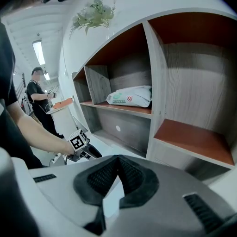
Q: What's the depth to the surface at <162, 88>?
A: 14.8 centimeters
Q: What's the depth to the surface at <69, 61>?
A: 79.4 centimeters
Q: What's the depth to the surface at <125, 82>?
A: 31.4 centimeters
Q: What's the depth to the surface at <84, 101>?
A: 57.1 centimeters
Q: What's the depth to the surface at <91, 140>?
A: 62.0 centimeters
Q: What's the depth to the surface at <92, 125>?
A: 71.5 centimeters
